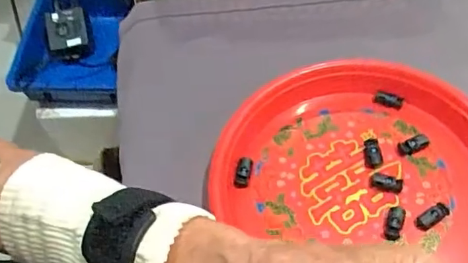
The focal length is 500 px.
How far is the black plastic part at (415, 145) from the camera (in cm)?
46.2
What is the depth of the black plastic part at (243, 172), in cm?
46.1
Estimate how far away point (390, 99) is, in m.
0.494
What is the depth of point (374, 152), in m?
0.456
